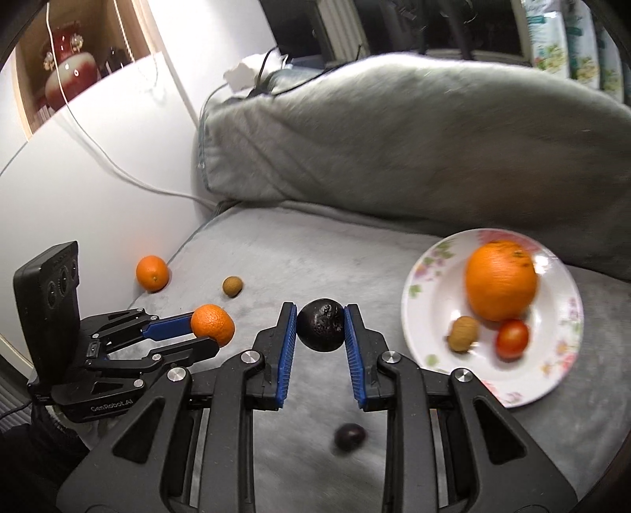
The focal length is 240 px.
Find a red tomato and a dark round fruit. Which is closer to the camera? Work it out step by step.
Red tomato: at (511, 339), depth ≈ 13.3 cm
Dark round fruit: at (320, 325), depth ≈ 11.0 cm
Compare the depths: 11.0 < 13.3
Closer to the camera: dark round fruit
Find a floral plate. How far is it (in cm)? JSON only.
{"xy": [430, 307], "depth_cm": 19.4}
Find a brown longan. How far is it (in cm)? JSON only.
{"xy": [463, 333], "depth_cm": 15.7}
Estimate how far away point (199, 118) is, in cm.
40.3
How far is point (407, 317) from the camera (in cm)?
18.2
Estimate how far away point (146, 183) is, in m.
0.363
